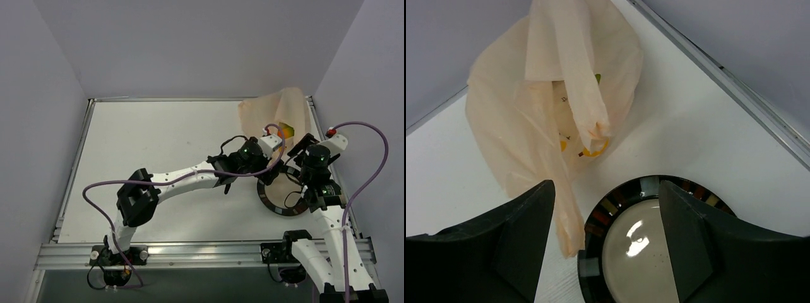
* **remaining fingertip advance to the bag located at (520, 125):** 5 inches.
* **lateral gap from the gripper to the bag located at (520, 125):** Left 4 inches.
